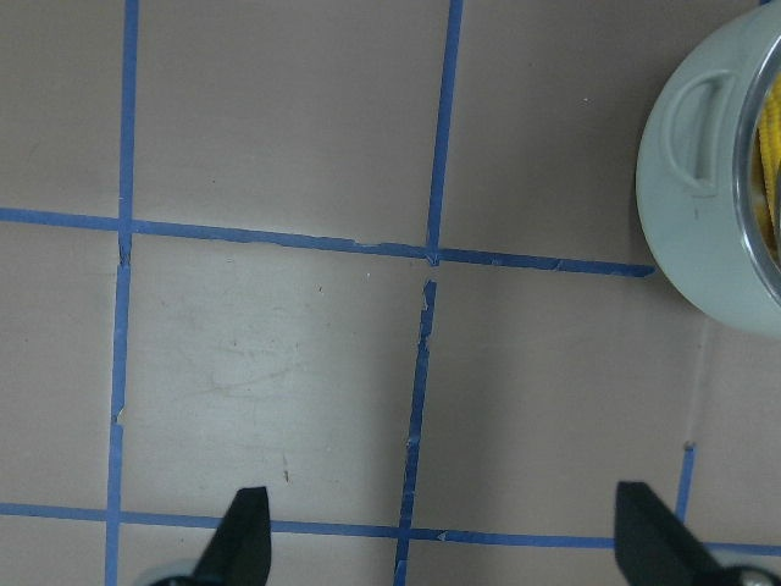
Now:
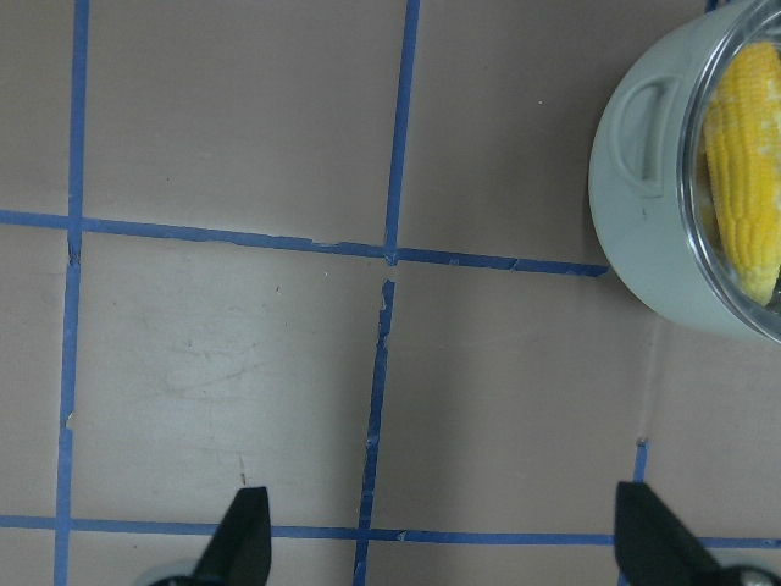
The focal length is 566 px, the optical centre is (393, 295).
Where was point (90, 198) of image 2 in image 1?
[140, 200]
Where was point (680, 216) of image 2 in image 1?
[735, 214]
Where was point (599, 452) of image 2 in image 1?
[644, 455]
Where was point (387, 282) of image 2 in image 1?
[429, 282]
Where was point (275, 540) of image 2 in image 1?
[314, 537]
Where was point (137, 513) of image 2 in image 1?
[184, 507]
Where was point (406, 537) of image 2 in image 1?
[447, 537]
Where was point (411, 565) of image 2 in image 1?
[452, 566]
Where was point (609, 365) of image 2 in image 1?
[655, 367]
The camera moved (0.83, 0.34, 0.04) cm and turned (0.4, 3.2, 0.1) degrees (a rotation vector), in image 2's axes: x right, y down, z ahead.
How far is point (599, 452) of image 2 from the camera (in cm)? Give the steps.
Same point in image 1: (644, 455)
Lens distortion: small
Corrected for the turn = (644, 455) rotated by (-0.4, -3.2, -0.1) degrees = (608, 455)
Shift in x = 608 - 599 = 9 px, too small to triangulate
Depth ~ 49.4 cm
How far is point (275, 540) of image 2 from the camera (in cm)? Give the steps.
Same point in image 1: (314, 537)
Lens distortion: small
Corrected for the turn = (314, 537) rotated by (-0.4, -3.2, -0.1) degrees = (282, 544)
Shift in x = 282 - 275 = 7 px, too small to triangulate
Depth ~ 46.9 cm
